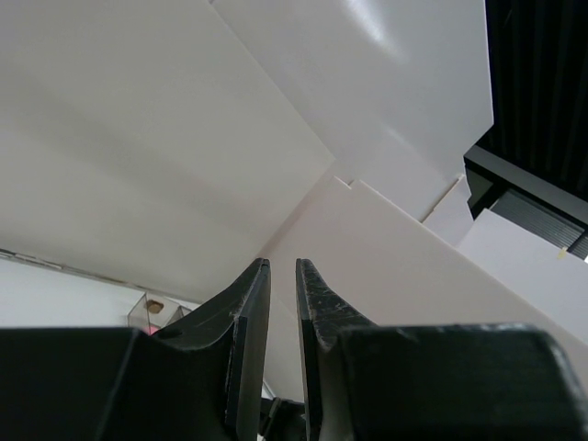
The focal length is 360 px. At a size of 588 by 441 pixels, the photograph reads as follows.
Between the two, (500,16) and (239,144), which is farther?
(500,16)

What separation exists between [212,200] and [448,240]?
1.614m

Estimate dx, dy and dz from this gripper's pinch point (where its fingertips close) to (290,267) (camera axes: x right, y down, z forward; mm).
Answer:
(-11, 108, 916)

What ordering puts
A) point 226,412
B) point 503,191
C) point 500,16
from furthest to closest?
point 503,191, point 500,16, point 226,412

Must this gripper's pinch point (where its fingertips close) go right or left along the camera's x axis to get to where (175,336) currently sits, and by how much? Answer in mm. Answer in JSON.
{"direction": "left", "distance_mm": 18}

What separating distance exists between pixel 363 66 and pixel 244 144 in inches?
14.37

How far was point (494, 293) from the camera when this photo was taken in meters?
0.757

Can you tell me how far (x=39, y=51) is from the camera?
19.54 inches

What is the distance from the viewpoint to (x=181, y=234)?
0.847 metres

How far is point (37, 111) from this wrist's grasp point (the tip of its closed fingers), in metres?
0.577

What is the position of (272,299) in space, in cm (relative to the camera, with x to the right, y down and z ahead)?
(-6.8, 20.5, 100.5)

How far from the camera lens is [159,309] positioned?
734mm

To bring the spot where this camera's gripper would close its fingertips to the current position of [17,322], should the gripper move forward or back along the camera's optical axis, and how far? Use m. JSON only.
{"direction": "forward", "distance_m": 0.373}

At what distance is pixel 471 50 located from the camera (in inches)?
44.81

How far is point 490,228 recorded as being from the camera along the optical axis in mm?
2114

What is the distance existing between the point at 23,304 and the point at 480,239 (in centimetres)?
217.5

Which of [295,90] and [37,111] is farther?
[295,90]

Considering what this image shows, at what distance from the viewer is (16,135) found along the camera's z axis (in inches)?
21.17

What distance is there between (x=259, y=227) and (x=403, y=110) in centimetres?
57.2

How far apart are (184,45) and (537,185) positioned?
162.37 inches

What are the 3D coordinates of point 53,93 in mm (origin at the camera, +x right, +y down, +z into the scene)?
(-365, -199, 534)

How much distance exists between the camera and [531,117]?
3.039 m

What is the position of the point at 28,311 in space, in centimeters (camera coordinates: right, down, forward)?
(-41.6, 13.4, 55.1)

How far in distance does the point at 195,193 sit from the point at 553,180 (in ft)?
13.114

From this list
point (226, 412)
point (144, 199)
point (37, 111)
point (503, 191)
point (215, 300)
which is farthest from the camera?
point (503, 191)

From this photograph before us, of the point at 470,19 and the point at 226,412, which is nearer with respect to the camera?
the point at 226,412

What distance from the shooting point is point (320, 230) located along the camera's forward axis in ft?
3.302
